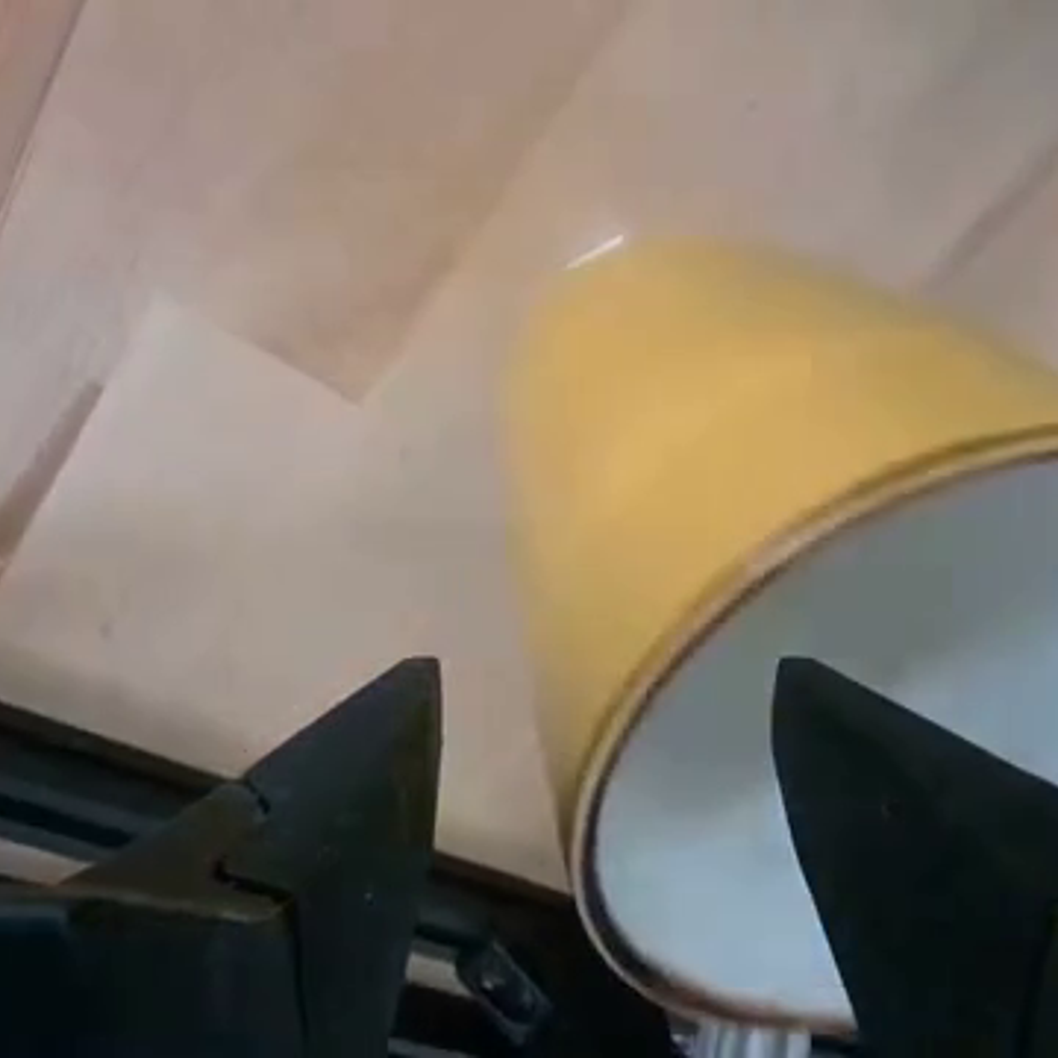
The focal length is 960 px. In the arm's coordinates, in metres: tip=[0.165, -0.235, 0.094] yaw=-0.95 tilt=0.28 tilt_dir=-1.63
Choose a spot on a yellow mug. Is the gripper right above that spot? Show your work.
Yellow mug: at (827, 486)
Where the gripper would land: (623, 702)
Gap right in the image ≈ 0.019 m
Gap up in the image ≈ 0.028 m
Image right, in the arm's axes = (cos(yaw), sin(yaw)) = (cos(-0.95), sin(-0.95)) = (0.582, -0.813)
Image up, in the arm's axes = (-sin(yaw), cos(yaw)) = (0.813, 0.582)
Move = gap right × image right + gap up × image up = 0.019 × (0.582, -0.813) + 0.028 × (0.813, 0.582) = (0.034, 0.001) m
Goal = tip + move = (0.165, -0.235) + (0.034, 0.001) = (0.199, -0.234) m
Length of the move = √(0.034² + 0.001²) = 0.034 m
Lined up (within 0.02 m)? 0.034 ≥ 0.02, so no
